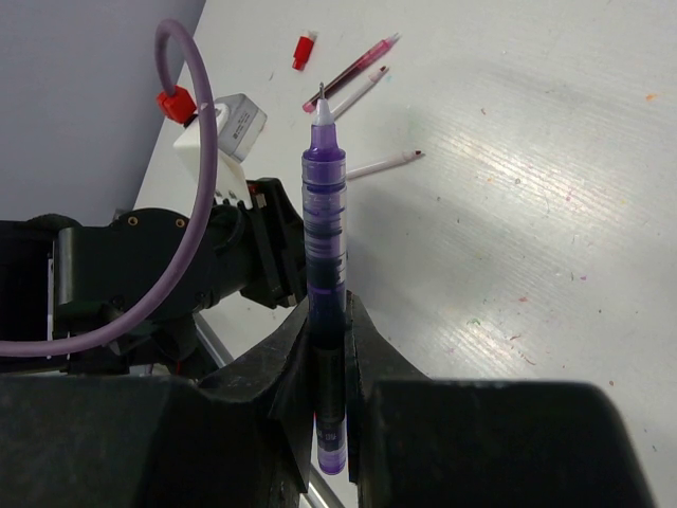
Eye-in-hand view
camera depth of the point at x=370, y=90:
39.8 cm.
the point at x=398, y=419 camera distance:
3.2 cm.
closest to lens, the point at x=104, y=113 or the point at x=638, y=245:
The point at x=638, y=245.
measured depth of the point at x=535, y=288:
29.2 cm.
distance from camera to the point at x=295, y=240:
31.7 cm.
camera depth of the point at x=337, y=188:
8.9 cm.
